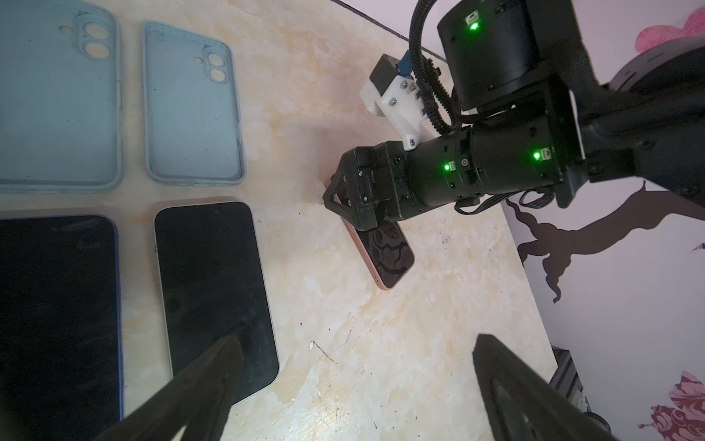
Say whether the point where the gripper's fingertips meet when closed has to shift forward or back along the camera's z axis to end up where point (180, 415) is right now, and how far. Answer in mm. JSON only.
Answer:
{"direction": "back", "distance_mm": 36}

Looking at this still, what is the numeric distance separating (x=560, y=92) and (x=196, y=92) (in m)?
0.293

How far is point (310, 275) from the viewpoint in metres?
0.252

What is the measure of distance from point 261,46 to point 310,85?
69mm

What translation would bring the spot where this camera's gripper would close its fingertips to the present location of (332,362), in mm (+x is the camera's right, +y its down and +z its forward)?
(-22, 88, 146)

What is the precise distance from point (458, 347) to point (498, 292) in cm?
16.4

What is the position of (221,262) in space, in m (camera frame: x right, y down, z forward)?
(-0.110, 0.040, 0.201)

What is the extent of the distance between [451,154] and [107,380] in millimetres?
267

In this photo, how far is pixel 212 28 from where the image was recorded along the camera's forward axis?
0.269 metres

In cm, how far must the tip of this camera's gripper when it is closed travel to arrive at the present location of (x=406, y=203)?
14.1

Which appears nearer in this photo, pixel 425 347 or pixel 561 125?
pixel 561 125

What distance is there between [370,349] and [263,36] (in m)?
0.370

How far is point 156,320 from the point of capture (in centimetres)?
17.4

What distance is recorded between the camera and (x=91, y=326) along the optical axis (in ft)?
0.494

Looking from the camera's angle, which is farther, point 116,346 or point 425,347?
point 425,347

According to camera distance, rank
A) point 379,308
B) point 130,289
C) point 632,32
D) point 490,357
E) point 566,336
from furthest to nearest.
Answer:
point 566,336
point 632,32
point 379,308
point 130,289
point 490,357

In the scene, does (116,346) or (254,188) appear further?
(254,188)

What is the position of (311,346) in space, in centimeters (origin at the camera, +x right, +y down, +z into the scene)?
(-4.2, 12.0, 23.3)

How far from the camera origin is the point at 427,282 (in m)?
0.353

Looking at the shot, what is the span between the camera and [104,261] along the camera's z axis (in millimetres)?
161

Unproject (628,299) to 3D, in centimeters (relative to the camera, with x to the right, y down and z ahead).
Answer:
(53.5, 16.6, 48.5)

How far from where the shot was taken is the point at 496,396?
8.6cm

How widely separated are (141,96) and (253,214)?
0.130m

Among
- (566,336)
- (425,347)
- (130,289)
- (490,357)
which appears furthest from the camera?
(566,336)

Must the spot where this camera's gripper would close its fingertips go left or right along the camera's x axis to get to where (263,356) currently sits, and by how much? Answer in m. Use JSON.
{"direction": "left", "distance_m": 0.075}

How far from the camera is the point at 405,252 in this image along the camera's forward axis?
1.084ft

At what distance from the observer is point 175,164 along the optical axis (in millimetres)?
209
